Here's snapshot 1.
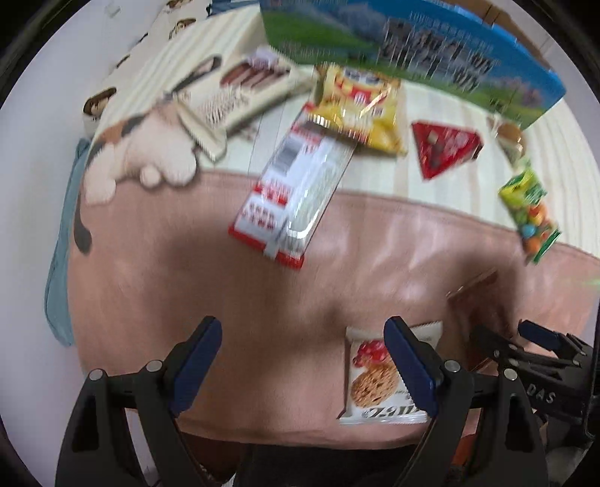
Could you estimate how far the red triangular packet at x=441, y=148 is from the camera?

About 163 millimeters.

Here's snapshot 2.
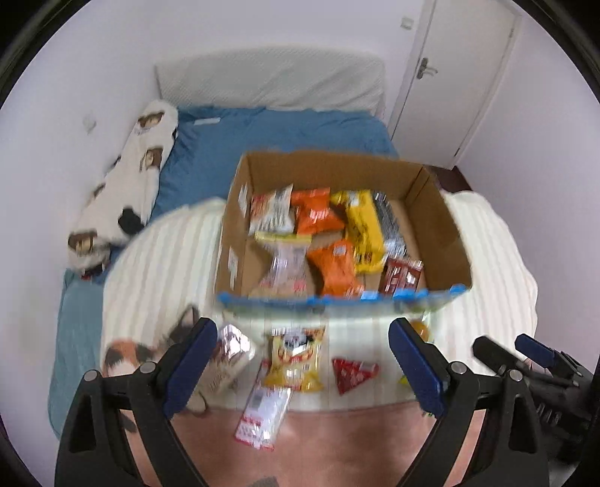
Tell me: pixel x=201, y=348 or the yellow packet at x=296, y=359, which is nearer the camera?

Pixel x=201, y=348.

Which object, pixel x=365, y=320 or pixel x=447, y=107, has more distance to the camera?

Pixel x=447, y=107.

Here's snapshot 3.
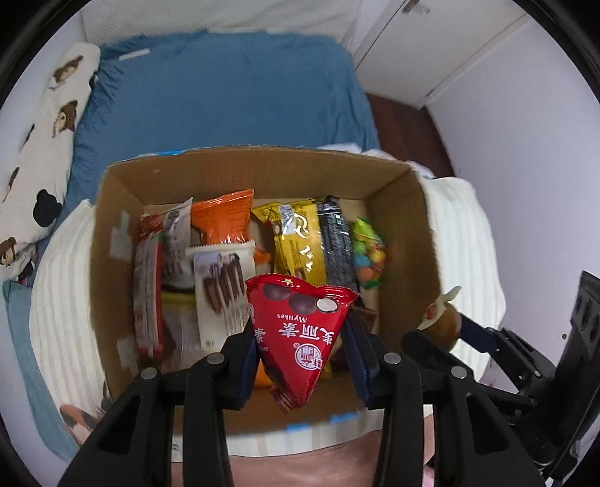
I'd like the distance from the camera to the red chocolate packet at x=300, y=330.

About 98 millimeters.

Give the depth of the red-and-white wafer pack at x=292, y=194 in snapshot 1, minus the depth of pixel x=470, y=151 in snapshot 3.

-1207 millimeters.

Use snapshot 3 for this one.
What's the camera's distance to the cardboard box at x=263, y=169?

About 223 millimeters.

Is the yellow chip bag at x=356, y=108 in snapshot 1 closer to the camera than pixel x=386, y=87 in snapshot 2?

Yes.

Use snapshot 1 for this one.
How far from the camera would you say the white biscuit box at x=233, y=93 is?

About 158 millimeters.

